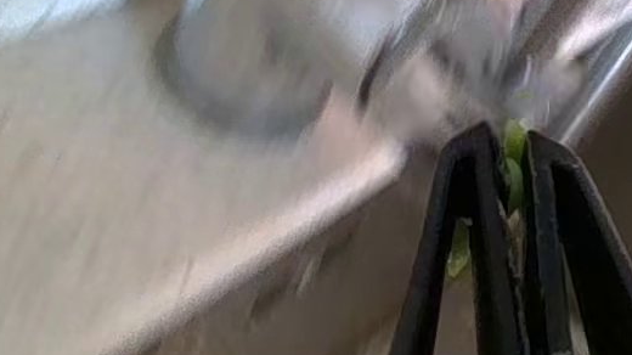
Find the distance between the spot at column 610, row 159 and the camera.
48.6cm

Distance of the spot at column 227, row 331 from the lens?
26.1cm

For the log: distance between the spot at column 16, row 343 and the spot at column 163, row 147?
7.1cm

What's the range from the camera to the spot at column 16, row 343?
18.9cm

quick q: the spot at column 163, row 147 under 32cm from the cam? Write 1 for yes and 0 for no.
1

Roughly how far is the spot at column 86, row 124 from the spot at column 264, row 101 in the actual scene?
5.0cm

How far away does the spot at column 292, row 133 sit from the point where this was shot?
25.2cm

